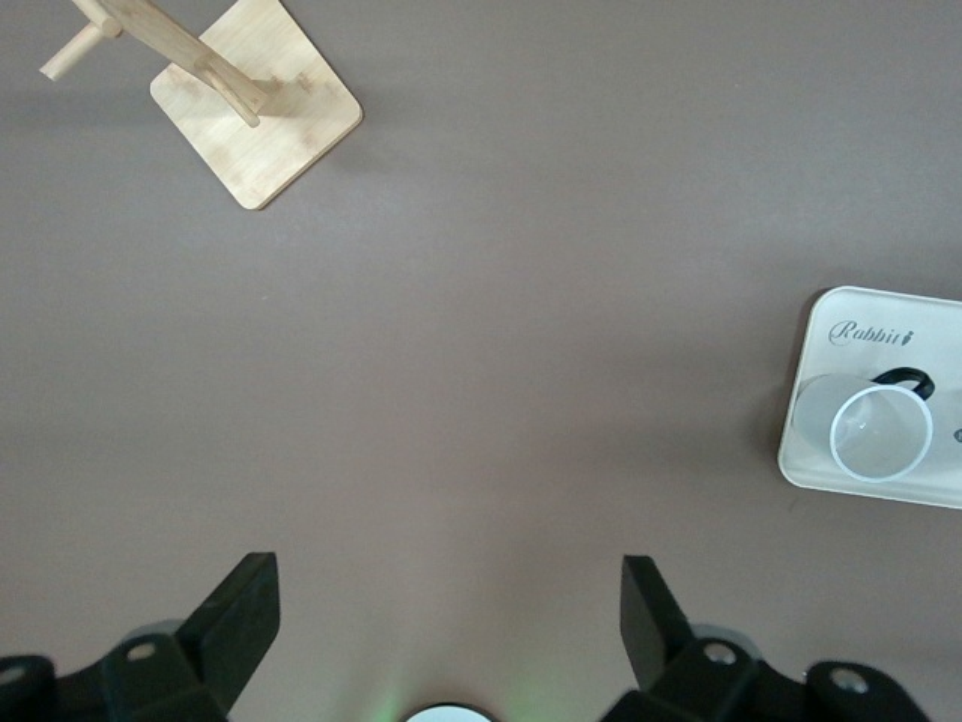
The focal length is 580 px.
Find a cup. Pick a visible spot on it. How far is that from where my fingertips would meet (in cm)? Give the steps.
Where the fingertips would meet: at (449, 587), depth: about 16.4 cm
Cup: at (874, 424), depth: about 61.7 cm
Forward = object depth - fingertip depth = 61.7 - 16.4 = 45.3 cm
Right of the fingertips: about 42.5 cm
Down from the fingertips: about -0.1 cm
Straight-line distance = sqrt(forward^2 + right^2 + down^2) = sqrt(45.3^2 + 42.5^2 + (-0.1)^2) = 62.1 cm
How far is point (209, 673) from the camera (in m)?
0.115
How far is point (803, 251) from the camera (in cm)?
60.6
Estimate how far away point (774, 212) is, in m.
0.600
